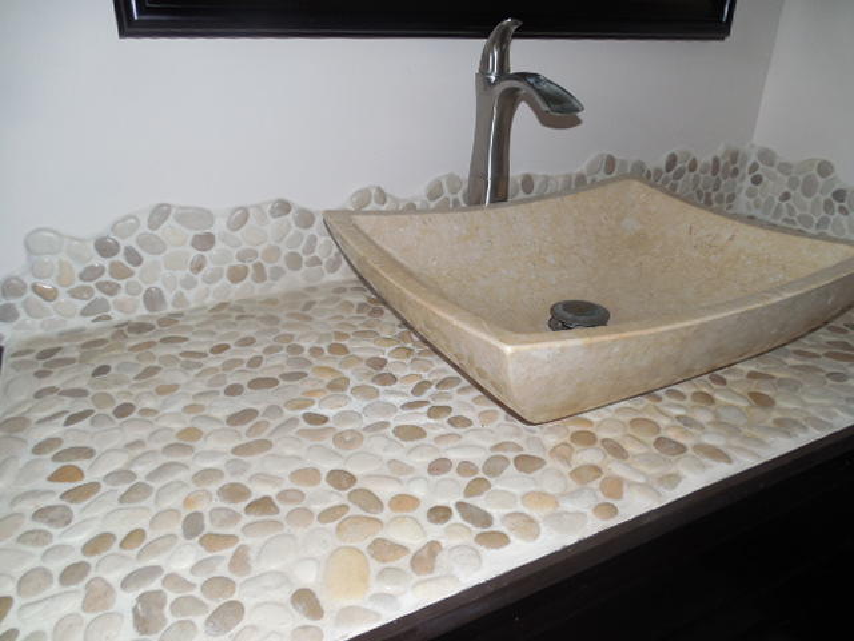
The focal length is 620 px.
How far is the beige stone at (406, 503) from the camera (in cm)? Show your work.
Edge pixels: (388, 503), (420, 503)
Real size ≈ 2.4 cm
Size in the image = 420 - 388 = 32 px
Depth = focal length × real size / size in the image = 620 × 2.4 / 32 = 46.5 cm
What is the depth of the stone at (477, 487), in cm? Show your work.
Edge pixels: (464, 489), (491, 485)
Real size ≈ 2.2 cm
Size in the image = √((491 - 464)² + (489 - 485)²) = 27 px
Depth = focal length × real size / size in the image = 620 × 2.2 / 27 = 50.5 cm
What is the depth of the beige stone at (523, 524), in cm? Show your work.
Edge pixels: (503, 517), (539, 534)
Real size ≈ 3.0 cm
Size in the image = √((539 - 503)² + (534 - 517)²) = 40 px
Depth = focal length × real size / size in the image = 620 × 3.0 / 40 = 46.5 cm
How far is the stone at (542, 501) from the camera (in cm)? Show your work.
Edge pixels: (522, 501), (557, 502)
Real size ≈ 2.8 cm
Size in the image = √((557 - 522)² + (502 - 501)²) = 35 px
Depth = focal length × real size / size in the image = 620 × 2.8 / 35 = 49.6 cm
